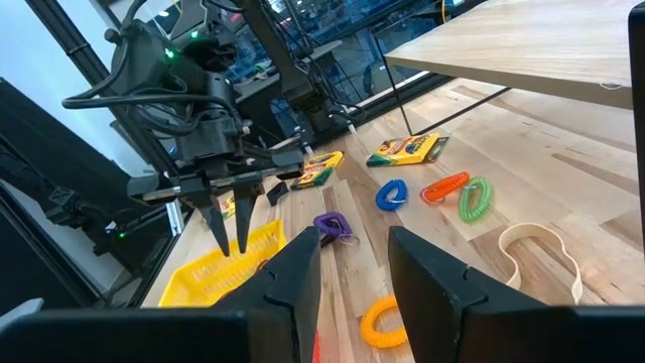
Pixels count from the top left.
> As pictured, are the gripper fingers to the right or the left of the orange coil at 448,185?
Left.
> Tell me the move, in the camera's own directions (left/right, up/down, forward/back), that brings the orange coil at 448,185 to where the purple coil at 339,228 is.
12.7cm left, then 5.5cm down, then 3.1cm forward.
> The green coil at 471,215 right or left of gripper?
Right.
